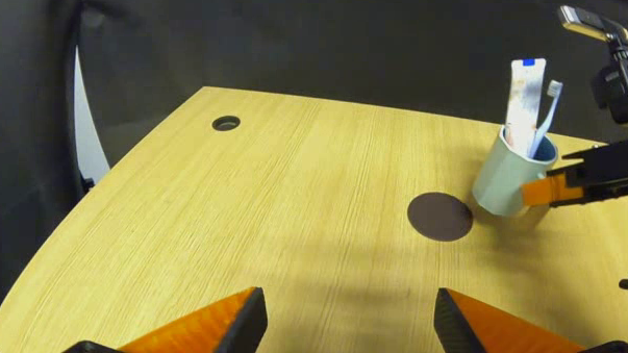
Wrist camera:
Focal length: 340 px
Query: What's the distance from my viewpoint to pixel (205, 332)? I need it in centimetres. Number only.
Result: 10.9
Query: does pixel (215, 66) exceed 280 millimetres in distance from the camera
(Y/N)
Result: Y.
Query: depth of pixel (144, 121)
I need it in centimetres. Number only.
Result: 81.1
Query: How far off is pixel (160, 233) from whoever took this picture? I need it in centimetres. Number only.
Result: 37.8
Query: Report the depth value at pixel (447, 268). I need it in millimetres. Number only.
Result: 348
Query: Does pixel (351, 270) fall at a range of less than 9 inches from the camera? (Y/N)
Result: N.
